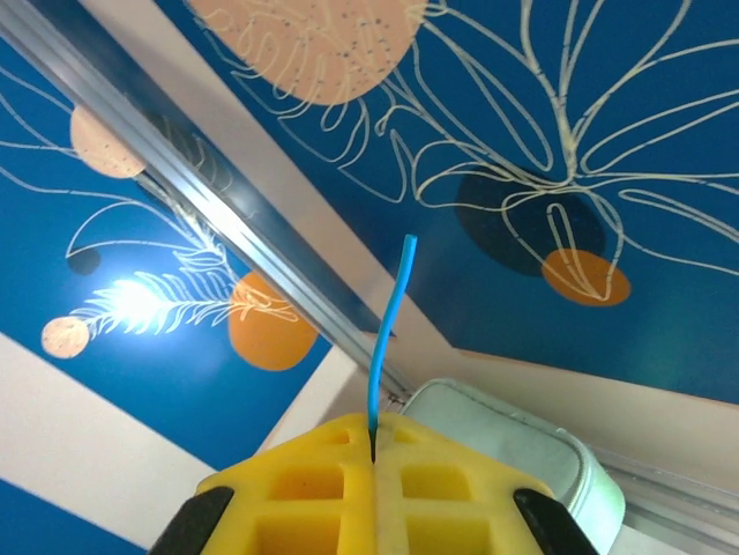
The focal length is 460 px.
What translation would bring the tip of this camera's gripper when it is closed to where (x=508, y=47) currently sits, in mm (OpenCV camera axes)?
(69, -147, 130)

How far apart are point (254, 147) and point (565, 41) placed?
0.329m

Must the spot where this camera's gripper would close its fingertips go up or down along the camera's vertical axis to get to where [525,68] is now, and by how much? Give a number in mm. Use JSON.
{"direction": "up", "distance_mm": 138}

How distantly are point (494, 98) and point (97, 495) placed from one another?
25.15 inches

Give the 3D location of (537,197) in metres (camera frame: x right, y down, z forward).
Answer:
(0.108, -0.051, 0.288)

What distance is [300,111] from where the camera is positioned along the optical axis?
1.206ft

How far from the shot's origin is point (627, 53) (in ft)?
0.636

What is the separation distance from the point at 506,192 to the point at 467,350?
11.10 inches

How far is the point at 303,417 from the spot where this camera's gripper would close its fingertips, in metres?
0.670

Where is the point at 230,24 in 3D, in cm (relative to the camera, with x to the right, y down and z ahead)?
(-10.2, -18.8, 33.5)

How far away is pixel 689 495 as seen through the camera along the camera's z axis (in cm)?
43.2

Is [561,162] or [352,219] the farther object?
[352,219]

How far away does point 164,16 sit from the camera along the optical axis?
37.5 centimetres

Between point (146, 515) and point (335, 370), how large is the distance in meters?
0.332

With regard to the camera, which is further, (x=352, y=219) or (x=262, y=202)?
(x=262, y=202)

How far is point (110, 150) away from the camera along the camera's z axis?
0.570m

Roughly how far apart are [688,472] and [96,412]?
668mm

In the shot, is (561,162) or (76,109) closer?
(561,162)

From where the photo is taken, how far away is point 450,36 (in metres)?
0.237

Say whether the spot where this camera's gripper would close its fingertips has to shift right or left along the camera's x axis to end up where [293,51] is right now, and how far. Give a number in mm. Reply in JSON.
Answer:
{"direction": "left", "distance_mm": 53}

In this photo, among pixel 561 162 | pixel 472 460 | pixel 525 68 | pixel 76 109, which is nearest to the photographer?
pixel 472 460

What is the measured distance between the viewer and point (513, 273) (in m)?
0.367

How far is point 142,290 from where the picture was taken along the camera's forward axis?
593mm

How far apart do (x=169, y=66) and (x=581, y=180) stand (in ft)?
1.275

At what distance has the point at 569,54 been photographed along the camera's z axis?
209mm

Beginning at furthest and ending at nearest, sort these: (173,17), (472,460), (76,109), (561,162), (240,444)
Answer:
(240,444), (76,109), (173,17), (561,162), (472,460)

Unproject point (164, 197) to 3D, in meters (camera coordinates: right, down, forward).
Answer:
(-0.272, -0.108, 0.607)
